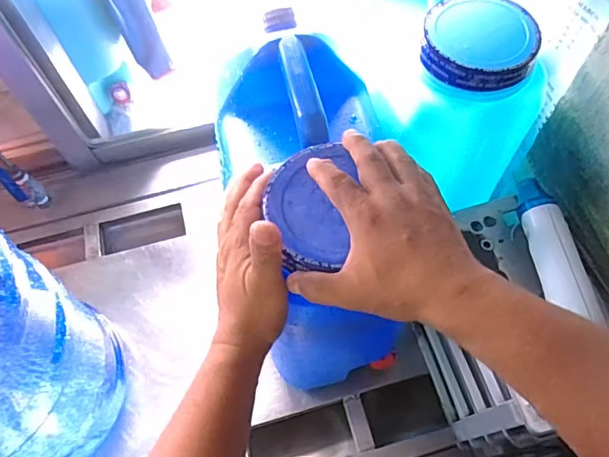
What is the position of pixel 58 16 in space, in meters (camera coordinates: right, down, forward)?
(-0.404, -0.349, 0.815)

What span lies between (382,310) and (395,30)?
16.99 inches

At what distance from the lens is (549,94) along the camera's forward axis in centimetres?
61.3

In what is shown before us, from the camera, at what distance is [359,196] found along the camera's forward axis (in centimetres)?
35.7

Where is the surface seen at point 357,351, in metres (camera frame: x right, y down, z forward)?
(0.076, 0.174, 0.708)

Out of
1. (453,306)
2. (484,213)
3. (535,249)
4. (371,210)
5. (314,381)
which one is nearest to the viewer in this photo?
(453,306)

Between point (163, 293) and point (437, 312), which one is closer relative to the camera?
point (437, 312)

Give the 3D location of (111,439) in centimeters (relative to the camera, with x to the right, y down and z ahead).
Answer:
(-27.6, 30.1, 72.3)

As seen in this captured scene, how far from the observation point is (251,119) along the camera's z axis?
536 millimetres

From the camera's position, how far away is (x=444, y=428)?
2.337 feet

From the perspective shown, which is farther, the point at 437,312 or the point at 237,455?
the point at 237,455

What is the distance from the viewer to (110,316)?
81.1 cm

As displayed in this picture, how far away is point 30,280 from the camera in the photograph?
54.1 centimetres

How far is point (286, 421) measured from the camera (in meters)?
0.763

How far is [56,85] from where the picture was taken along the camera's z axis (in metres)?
0.802

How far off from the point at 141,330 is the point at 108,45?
0.528 metres

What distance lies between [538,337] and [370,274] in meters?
0.109

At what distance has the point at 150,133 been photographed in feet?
3.171

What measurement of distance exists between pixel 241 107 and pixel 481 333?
0.346 metres

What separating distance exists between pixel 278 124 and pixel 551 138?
12.56 inches

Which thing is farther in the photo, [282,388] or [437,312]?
[282,388]

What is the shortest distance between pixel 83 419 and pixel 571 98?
2.315 feet

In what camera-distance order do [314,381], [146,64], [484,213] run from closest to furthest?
[484,213]
[314,381]
[146,64]
